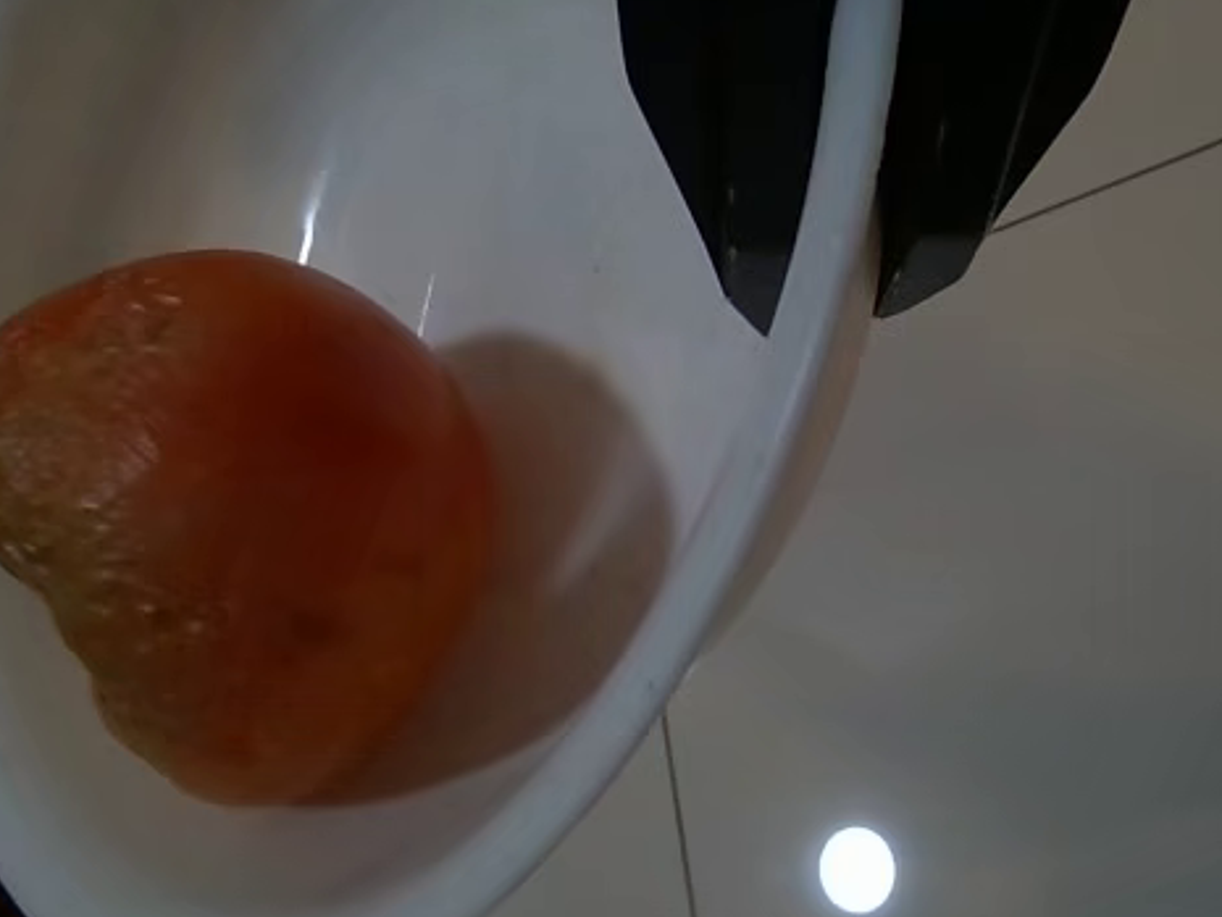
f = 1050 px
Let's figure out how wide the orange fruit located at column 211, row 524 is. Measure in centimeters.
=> 5.0 cm.
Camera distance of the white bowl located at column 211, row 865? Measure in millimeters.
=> 119 mm.
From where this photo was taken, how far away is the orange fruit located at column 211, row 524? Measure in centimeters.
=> 10.9 cm.
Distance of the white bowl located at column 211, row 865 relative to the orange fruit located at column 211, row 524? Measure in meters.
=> 0.042 m.
